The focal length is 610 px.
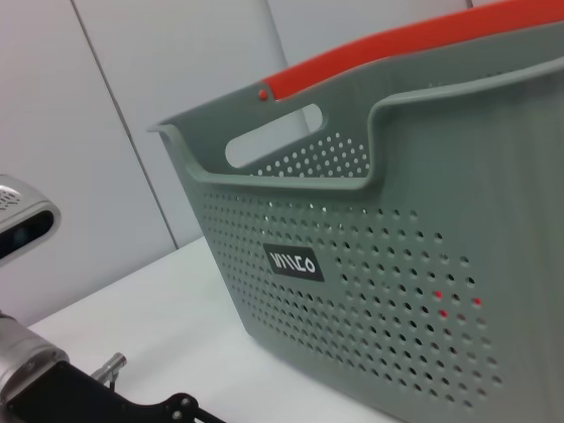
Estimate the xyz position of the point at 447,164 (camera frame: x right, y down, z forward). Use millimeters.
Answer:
(65, -19, 240)

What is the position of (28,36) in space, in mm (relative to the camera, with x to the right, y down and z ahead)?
(-293, -202, 718)

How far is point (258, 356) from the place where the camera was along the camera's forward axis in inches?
19.36

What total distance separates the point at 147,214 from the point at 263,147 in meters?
0.19

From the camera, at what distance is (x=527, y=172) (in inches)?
8.74

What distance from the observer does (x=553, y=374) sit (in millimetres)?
256

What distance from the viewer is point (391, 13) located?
63.9 cm

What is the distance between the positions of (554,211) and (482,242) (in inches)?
1.29

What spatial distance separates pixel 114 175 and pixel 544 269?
63.7 cm

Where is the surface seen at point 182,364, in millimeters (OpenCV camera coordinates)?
(-85, 131, 523)

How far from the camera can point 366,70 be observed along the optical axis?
57.5 centimetres

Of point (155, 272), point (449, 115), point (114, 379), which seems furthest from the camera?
point (155, 272)

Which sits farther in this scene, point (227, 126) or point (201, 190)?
point (227, 126)

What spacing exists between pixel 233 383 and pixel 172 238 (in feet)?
1.30

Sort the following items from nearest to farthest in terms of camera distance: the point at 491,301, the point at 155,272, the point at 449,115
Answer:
the point at 449,115 → the point at 491,301 → the point at 155,272

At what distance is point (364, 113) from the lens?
1.931ft

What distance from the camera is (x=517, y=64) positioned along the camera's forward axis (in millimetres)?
468

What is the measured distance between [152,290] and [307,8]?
0.40 m

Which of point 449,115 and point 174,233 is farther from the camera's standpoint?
point 174,233

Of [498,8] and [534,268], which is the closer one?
[534,268]

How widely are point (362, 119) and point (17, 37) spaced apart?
0.42 meters

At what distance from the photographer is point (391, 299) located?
30.9 centimetres

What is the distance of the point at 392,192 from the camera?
26.9cm
